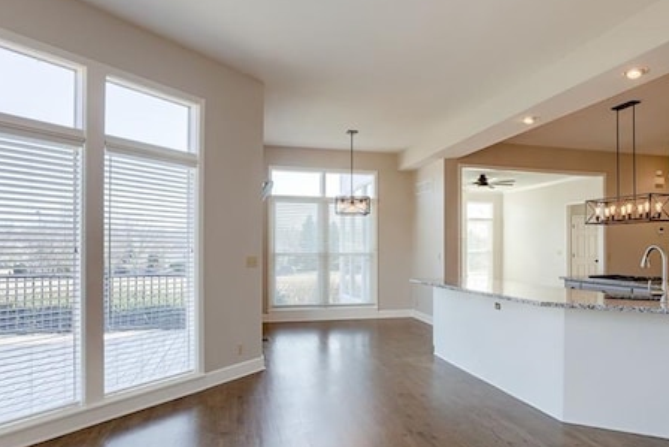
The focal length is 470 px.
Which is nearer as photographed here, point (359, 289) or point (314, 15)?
point (314, 15)

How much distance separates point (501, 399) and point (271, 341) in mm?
3430

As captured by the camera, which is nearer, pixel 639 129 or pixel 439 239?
pixel 639 129

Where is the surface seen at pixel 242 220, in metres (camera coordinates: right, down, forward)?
(-0.91, -0.02, 4.82)

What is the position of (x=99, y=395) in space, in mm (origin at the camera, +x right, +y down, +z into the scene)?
(-1723, 1275, 3560)

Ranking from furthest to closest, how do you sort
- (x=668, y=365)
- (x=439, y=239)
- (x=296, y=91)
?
(x=439, y=239) > (x=296, y=91) > (x=668, y=365)

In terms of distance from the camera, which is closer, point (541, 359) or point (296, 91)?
point (541, 359)

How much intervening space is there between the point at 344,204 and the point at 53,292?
4374mm

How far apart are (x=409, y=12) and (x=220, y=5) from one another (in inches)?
53.4

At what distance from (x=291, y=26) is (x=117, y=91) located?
146 centimetres

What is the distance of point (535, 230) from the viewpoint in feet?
36.0

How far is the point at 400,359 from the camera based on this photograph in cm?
525

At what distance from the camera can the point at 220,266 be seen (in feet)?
15.0

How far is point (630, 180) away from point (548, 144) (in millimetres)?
1846

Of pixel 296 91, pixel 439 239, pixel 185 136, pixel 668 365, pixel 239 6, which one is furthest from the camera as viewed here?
pixel 439 239

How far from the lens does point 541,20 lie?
11.3 ft

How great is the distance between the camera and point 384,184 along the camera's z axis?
8487 mm

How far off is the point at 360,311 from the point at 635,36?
607cm

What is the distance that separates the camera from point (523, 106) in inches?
182

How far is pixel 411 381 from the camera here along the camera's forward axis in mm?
4368

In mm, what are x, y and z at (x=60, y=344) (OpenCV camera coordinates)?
(-1881, 845, 3377)

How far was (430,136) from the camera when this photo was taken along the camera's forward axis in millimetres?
7022

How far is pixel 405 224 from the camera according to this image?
852 cm
